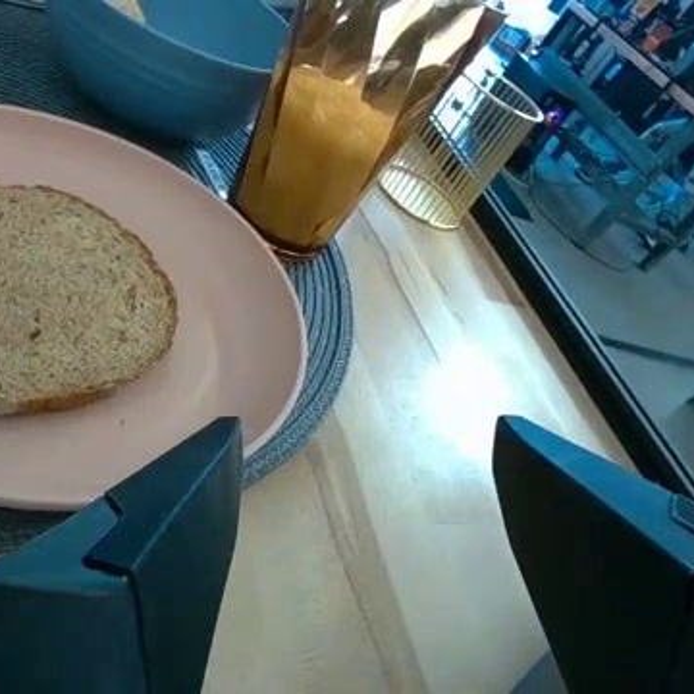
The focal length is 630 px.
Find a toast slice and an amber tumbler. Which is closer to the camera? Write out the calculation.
Toast slice: pixel (47, 288), depth ≈ 23.3 cm
Amber tumbler: pixel (376, 54), depth ≈ 27.9 cm
Depths: 23.3 < 27.9
Closer to the camera: toast slice
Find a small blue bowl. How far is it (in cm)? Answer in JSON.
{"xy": [176, 70], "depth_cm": 31.6}
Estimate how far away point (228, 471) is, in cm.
9.1
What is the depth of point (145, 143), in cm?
36.9
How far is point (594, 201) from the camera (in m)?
3.882
